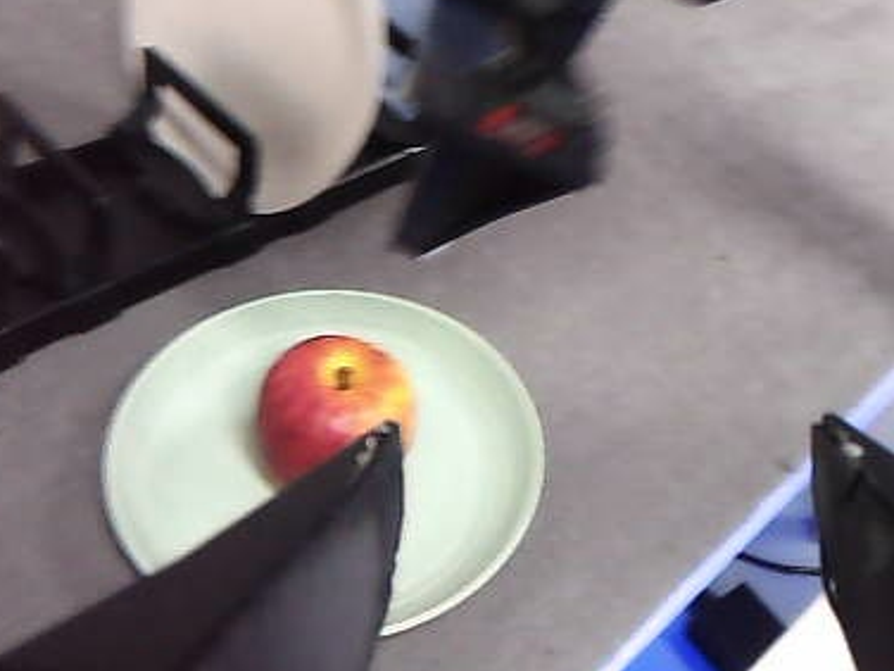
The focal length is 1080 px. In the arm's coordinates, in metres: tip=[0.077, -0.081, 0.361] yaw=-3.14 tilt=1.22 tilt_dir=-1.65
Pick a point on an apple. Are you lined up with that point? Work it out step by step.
Apple: at (334, 405)
Going straight down, the gripper lands: below the image
Offset right in the image ≈ -0.066 m
Offset up in the image ≈ 0.234 m
Image right, in the arm's axes = (cos(yaw), sin(yaw)) = (cos(-3.14), sin(-3.14)) = (-1.000, -0.002)
Image up, in the arm's axes = (-sin(yaw), cos(yaw)) = (0.002, -1.000)
Move = offset right × image right + offset up × image up = -0.066 × (-1.000, -0.002) + 0.234 × (0.002, -1.000) = (0.066, -0.234) m
Target = tip + move = (0.077, -0.081) + (0.066, -0.234) = (0.143, -0.315) m
Length of the move = √(0.066² + (-0.234)²) = 0.243 m
Lined up (within 0.02 m)? 0.243 ≥ 0.02, so no
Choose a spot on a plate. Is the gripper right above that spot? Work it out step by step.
Plate: at (462, 462)
Going straight down, the gripper lands: below the image
Offset right in the image ≈ -0.004 m
Offset up in the image ≈ 0.254 m
Image right, in the arm's axes = (cos(yaw), sin(yaw)) = (cos(-3.14), sin(-3.14)) = (-1.000, -0.002)
Image up, in the arm's axes = (-sin(yaw), cos(yaw)) = (0.002, -1.000)
Move = offset right × image right + offset up × image up = -0.004 × (-1.000, -0.002) + 0.254 × (0.002, -1.000) = (0.005, -0.254) m
Target = tip + move = (0.077, -0.081) + (0.005, -0.254) = (0.082, -0.335) m
Length of the move = √(0.005² + (-0.254)²) = 0.254 m
Lined up (within 0.02 m)? 0.254 ≥ 0.02, so no
